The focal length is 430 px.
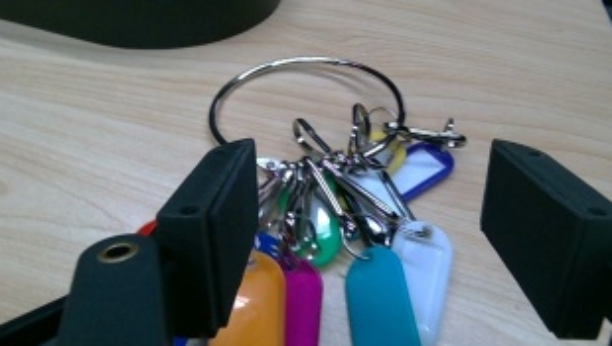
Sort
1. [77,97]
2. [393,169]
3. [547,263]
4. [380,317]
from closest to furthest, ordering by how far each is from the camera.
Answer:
[547,263], [380,317], [393,169], [77,97]

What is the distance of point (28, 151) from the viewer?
180 mm

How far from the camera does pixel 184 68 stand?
0.223 metres

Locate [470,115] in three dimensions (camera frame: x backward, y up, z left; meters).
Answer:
(-0.215, 0.029, -0.085)

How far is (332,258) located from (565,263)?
0.296 ft

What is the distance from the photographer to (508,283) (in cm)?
15.4

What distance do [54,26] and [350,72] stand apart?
6.18 inches

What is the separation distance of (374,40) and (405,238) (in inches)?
5.75

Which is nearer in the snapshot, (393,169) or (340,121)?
(393,169)

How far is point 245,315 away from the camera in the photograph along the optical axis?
0.413 ft

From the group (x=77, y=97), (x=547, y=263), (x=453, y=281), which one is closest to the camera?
(x=547, y=263)

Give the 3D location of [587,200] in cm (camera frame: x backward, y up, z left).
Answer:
(-7.0, -0.5, -4.8)

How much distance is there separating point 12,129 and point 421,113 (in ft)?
0.601

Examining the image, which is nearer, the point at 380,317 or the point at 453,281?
the point at 380,317

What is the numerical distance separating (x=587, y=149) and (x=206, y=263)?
208 millimetres

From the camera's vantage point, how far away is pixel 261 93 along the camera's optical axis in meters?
0.214

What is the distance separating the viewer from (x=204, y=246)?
70 mm

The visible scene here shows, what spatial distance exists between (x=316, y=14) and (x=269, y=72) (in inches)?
2.69

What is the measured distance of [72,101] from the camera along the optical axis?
0.201 metres

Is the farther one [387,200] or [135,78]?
[135,78]

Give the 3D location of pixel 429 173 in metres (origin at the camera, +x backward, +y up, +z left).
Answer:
(-0.181, 0.000, -0.053)

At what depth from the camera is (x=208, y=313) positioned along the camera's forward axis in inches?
2.90

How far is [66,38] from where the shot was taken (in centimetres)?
23.1
